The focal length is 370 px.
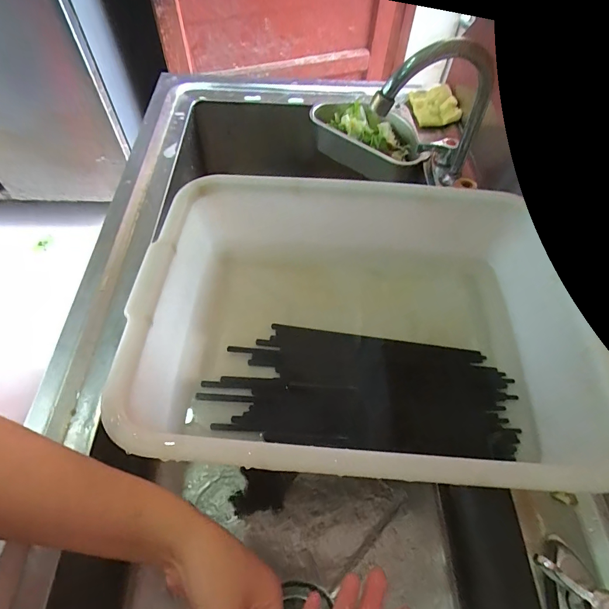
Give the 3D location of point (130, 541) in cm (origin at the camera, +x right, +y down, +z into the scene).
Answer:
(-12.8, 17.4, 27.2)

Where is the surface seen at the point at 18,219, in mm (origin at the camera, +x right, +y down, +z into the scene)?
(-1201, -357, 1553)

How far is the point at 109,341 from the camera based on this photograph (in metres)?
0.42

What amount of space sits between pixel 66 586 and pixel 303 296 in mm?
383

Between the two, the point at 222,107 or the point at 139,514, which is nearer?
the point at 139,514

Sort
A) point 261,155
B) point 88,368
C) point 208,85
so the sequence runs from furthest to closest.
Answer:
point 261,155
point 208,85
point 88,368

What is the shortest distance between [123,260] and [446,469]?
1.432 ft

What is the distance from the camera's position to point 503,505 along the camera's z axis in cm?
45.9

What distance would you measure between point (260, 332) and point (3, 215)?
170.5 cm

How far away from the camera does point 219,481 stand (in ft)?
1.66

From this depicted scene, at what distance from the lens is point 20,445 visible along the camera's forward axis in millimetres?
269

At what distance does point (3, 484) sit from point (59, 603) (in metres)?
0.21

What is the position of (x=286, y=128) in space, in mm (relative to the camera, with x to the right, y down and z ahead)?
(-38, -361, 758)

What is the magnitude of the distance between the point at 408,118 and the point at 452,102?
0.08 meters

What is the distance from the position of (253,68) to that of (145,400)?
123.0 cm

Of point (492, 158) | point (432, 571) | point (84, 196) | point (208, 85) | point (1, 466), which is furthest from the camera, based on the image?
point (84, 196)

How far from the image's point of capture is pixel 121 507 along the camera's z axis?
270 millimetres

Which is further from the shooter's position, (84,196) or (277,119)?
(84,196)

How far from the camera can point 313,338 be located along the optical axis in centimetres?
41.4

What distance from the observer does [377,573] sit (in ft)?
0.94

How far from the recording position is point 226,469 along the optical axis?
0.51m

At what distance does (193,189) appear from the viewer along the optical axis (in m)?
0.40

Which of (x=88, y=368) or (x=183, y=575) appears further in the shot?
(x=88, y=368)
